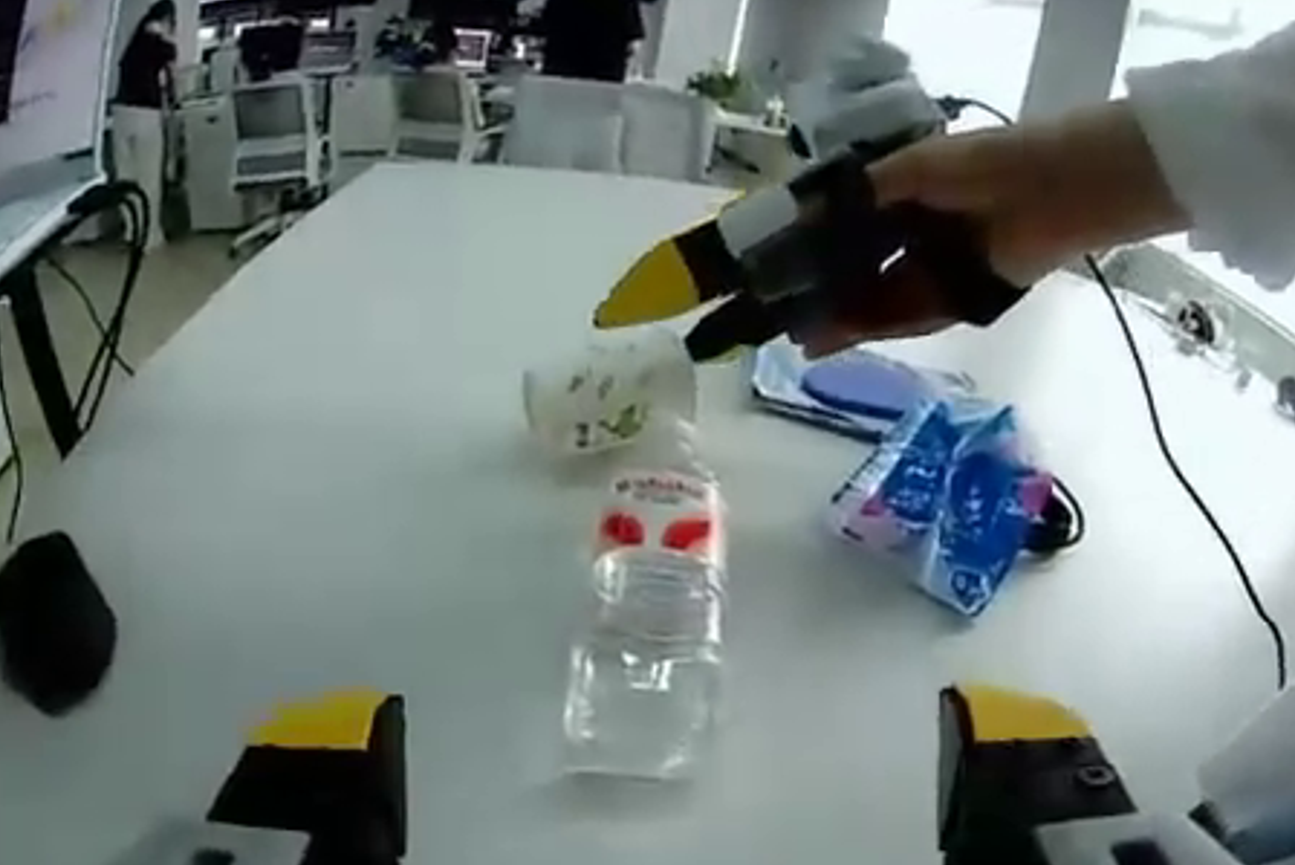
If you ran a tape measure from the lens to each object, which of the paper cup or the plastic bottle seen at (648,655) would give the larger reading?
The paper cup.
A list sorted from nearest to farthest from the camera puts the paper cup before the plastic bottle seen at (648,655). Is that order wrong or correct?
Wrong.
